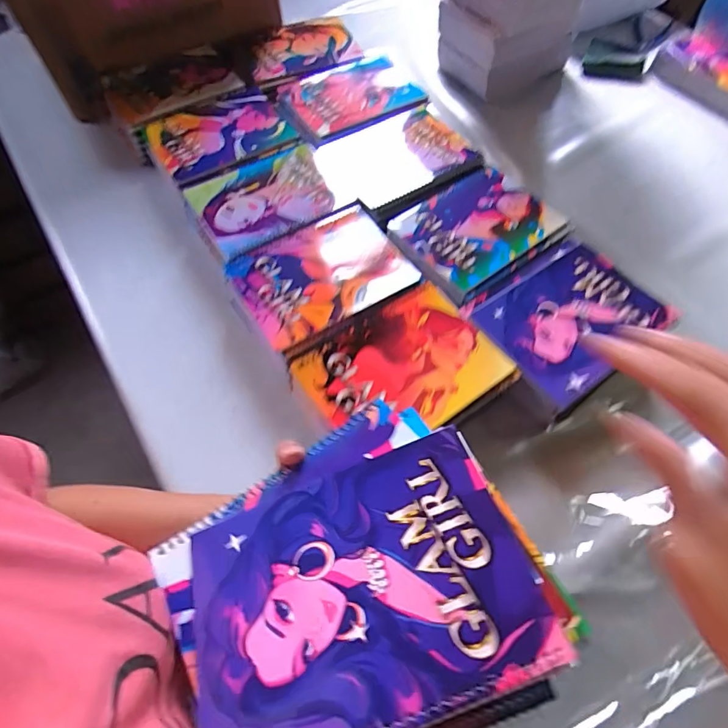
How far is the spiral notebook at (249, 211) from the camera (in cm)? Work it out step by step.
Endpoints: (197, 225), (318, 168)
Actual size ≈ 18.6 cm
Apparent size = √((318 - 197)² + (225 - 168)²) = 134 px
Focal length ≈ 450 px
Depth = focal length · actual size / apparent size = 450 · 18.6 / 134 = 62.5 cm
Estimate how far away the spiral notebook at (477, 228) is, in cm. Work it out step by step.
Endpoints: (416, 267), (526, 188)
Actual size ≈ 18.5 cm
Apparent size = √((526 - 416)² + (267 - 188)²) = 135 px
Depth = focal length · actual size / apparent size = 450 · 18.5 / 135 = 61.7 cm
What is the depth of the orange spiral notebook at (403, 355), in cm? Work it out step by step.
Endpoints: (323, 418), (475, 326)
Actual size ≈ 19.6 cm
Apparent size = √((475 - 323)² + (418 - 326)²) = 178 px
Depth = focal length · actual size / apparent size = 450 · 19.6 / 178 = 49.6 cm
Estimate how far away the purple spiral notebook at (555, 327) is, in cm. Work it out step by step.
Endpoints: (544, 407), (666, 305)
Actual size ≈ 18.7 cm
Apparent size = √((666 - 544)² + (407 - 305)²) = 159 px
Depth = focal length · actual size / apparent size = 450 · 18.7 / 159 = 52.9 cm
